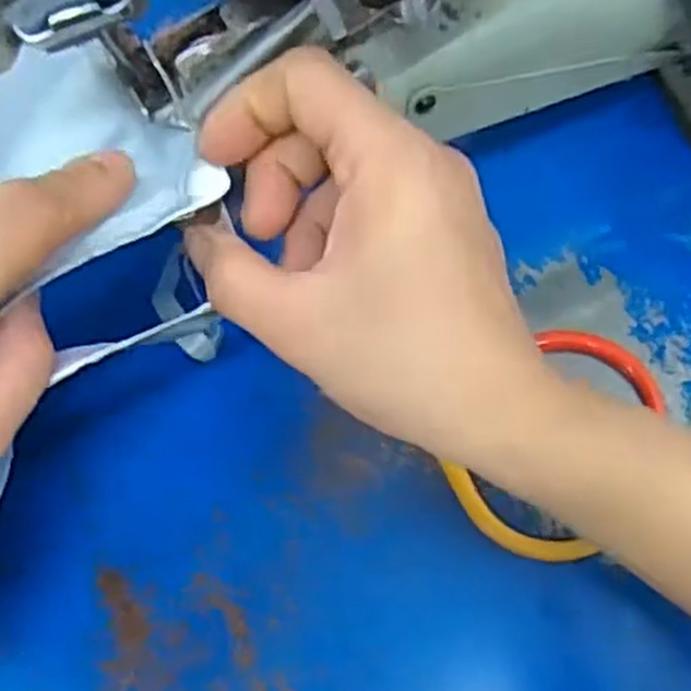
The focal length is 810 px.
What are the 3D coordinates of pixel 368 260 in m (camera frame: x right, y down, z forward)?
(0.008, -0.024, 0.251)

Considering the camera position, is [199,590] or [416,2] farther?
[199,590]

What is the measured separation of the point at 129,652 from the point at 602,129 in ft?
1.248

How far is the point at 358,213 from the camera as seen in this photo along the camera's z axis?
0.826ft

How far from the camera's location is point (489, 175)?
1.668 feet

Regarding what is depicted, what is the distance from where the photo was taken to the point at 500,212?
0.521 metres

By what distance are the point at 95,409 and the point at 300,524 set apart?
0.375 feet

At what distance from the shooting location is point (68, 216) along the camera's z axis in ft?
0.820

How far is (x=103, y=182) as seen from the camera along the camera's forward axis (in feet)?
0.882

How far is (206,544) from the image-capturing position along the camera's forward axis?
405mm

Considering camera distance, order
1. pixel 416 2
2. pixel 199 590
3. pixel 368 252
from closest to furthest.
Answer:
1. pixel 368 252
2. pixel 416 2
3. pixel 199 590

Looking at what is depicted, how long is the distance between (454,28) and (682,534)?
20.8cm

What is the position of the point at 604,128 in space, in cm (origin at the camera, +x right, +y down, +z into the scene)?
(15.0, -12.1, 46.8)

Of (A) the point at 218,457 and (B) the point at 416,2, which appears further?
(A) the point at 218,457

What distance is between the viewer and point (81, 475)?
41.3 centimetres

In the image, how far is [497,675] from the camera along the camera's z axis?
378mm

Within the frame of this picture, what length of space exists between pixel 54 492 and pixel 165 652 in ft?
0.315

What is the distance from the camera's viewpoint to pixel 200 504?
0.407m

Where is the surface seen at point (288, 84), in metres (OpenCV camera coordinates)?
(-0.016, -0.078, 0.267)

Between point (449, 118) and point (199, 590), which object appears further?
point (199, 590)

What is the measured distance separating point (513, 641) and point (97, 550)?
21.3 centimetres

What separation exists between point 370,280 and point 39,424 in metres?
0.230

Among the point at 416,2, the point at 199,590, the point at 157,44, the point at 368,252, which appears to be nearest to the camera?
the point at 368,252
